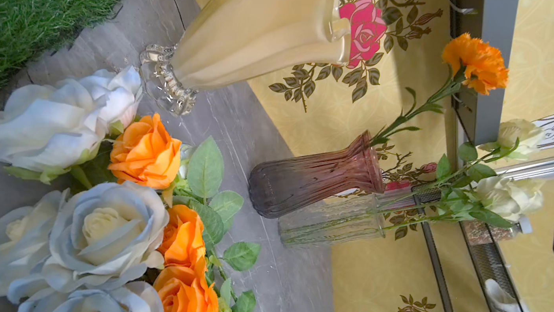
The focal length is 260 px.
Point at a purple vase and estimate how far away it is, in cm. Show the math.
Position in the image: (292, 183)
Opposite edges: (251, 199), (377, 160)
Size in pixels = sqrt((377 - 251)^2 + (199 - 160)^2) = 132 px
Actual size ≈ 21.8 cm
Depth = focal length * actual size / size in pixels = 260 * 21.8 / 132 = 42.9 cm
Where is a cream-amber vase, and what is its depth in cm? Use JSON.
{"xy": [268, 25], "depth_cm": 24.7}
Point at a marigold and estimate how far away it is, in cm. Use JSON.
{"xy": [487, 76], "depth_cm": 29.6}
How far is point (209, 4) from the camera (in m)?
0.284
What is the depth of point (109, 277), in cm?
16.9
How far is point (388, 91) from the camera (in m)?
0.618
